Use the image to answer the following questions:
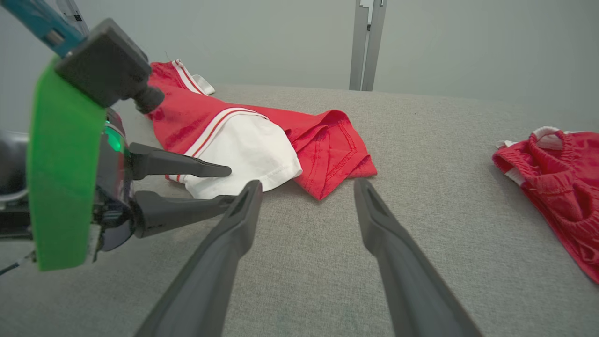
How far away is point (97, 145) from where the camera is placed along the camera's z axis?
0.103 meters

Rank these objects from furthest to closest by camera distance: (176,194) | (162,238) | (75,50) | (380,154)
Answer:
(380,154)
(176,194)
(162,238)
(75,50)

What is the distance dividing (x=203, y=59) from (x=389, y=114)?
0.715 meters

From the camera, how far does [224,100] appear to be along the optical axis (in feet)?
1.382

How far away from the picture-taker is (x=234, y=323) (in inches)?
6.77

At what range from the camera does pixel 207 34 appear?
740 millimetres

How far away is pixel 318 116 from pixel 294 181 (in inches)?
3.90

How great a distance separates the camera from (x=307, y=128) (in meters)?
0.288

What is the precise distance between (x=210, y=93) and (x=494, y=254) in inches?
19.07

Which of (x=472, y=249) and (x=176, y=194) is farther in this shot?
(x=176, y=194)

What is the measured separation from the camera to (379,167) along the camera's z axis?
26.5 centimetres

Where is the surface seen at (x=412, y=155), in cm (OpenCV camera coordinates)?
(13.7, -1.5, 27.8)

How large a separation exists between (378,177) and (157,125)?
29.5cm

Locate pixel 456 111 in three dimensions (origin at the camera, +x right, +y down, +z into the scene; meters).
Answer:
(0.253, -0.091, 0.365)

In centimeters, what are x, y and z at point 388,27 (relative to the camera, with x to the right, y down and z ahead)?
(24.4, -38.0, 61.5)

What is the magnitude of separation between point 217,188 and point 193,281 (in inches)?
7.05

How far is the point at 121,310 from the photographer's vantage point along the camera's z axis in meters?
0.186

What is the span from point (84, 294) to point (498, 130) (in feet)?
1.686

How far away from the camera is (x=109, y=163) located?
129 millimetres

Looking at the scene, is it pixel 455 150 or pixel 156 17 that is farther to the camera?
pixel 156 17

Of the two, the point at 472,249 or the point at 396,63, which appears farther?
the point at 396,63

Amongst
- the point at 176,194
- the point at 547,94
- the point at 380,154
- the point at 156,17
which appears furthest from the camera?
the point at 156,17

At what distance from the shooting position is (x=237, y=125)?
0.854 feet
